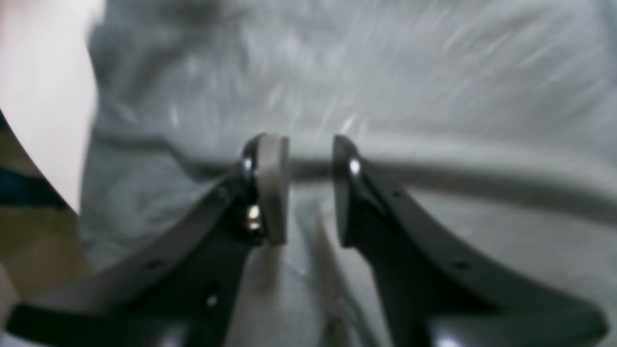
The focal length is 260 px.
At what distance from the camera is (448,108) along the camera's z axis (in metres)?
0.151

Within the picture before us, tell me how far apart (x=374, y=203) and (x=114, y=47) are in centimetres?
19.2

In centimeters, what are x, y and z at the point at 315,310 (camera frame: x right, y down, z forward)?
(0.4, 8.2, 16.0)

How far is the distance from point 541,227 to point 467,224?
40 mm

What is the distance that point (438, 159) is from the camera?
152mm

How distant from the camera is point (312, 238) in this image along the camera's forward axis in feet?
0.520

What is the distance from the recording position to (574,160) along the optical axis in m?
0.146

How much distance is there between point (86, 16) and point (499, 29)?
260 millimetres

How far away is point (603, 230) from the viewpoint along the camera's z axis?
0.473 feet

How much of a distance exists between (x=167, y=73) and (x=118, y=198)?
0.085 meters

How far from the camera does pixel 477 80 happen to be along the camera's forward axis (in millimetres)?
149

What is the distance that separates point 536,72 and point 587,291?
0.417 ft

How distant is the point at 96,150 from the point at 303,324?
173 mm

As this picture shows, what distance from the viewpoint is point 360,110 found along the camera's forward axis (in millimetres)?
155

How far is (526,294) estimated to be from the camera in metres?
0.048

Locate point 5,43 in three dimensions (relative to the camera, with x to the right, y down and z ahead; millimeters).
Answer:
(-214, -91, 180)

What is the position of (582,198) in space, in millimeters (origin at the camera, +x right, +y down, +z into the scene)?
(153, 14, 145)

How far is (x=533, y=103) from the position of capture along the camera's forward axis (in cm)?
14.7
